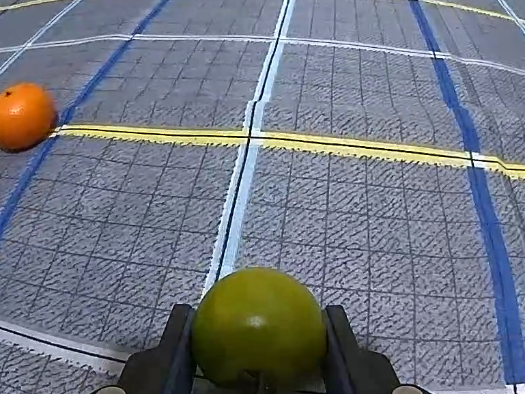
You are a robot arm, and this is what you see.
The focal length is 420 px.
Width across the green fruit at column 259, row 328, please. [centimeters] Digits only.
3.4
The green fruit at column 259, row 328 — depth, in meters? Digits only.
0.098
